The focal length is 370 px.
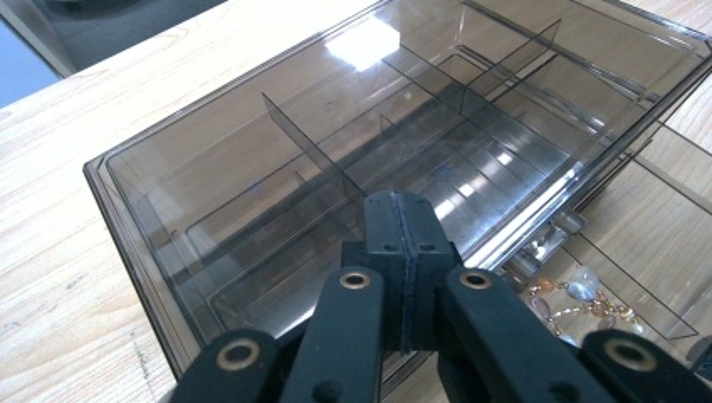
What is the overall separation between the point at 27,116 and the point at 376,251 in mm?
378

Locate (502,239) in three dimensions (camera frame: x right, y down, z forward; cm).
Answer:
(4.5, 1.2, 11.3)

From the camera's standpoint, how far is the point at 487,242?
0.368 ft

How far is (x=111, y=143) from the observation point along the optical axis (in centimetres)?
28.8

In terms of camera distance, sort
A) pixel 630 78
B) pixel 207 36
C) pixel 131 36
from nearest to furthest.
pixel 630 78
pixel 207 36
pixel 131 36

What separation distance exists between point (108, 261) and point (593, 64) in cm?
30.3

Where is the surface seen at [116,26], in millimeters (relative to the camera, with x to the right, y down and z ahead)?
(-900, -661, 1357)

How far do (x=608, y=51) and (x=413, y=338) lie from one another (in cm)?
17.2

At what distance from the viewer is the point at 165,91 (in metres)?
0.31

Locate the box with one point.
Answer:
[254,168]

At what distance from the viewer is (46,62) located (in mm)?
1028

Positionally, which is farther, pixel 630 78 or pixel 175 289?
pixel 630 78

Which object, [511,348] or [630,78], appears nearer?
[511,348]

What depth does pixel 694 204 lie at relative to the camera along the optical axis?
0.23 metres

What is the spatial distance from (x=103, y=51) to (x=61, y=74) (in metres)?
0.27

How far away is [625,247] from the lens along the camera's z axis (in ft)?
0.70

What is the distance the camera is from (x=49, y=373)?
0.20m

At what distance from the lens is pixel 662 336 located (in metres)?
0.19
